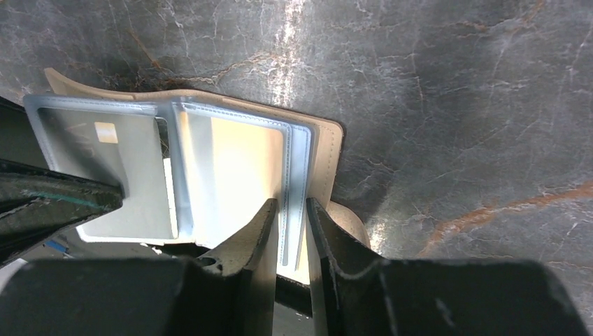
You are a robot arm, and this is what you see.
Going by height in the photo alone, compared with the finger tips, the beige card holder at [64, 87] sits higher.
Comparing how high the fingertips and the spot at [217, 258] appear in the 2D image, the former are higher.
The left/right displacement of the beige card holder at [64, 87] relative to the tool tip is 13.3 centimetres to the left.
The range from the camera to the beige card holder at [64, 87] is 17.5 centimetres.
